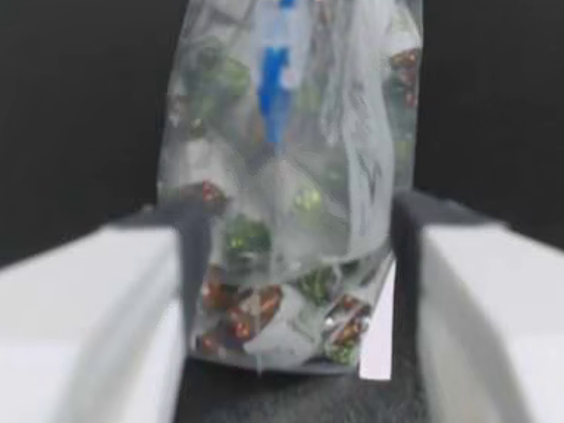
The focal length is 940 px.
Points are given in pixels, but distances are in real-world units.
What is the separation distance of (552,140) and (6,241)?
0.20 m

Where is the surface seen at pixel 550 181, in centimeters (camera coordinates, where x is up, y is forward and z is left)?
(1.1, 34.7, -10.0)

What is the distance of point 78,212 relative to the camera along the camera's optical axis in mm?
326

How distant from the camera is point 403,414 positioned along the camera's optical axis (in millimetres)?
300

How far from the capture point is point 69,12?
1.199ft

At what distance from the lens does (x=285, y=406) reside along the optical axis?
30.1 centimetres

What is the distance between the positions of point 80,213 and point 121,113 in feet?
0.14

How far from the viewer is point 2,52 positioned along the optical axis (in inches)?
14.02

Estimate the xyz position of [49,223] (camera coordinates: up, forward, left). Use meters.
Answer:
(-0.004, 0.324, 0.080)

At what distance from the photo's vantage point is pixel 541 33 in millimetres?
380

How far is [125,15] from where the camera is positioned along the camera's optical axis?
36.6cm

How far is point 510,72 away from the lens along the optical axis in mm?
369

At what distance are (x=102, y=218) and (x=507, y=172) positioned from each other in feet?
0.49

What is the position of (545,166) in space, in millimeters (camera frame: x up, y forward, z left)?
(17, 351, -99)

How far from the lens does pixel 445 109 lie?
361mm
